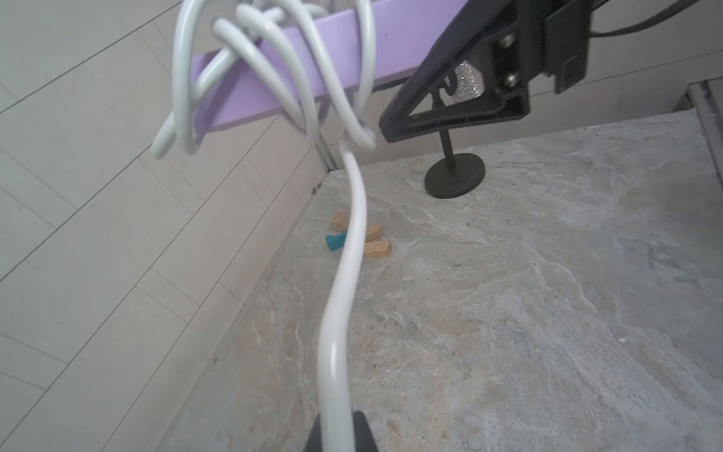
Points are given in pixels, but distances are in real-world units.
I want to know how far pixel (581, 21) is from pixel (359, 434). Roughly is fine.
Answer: Best guess: 20 centimetres.
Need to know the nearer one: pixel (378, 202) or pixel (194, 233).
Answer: The closer one is pixel (194, 233).
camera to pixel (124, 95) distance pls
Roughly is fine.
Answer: Its depth is about 48 centimetres.
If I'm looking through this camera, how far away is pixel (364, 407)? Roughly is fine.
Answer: Depth: 38 centimetres.
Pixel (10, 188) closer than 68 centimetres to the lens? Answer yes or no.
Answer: Yes.
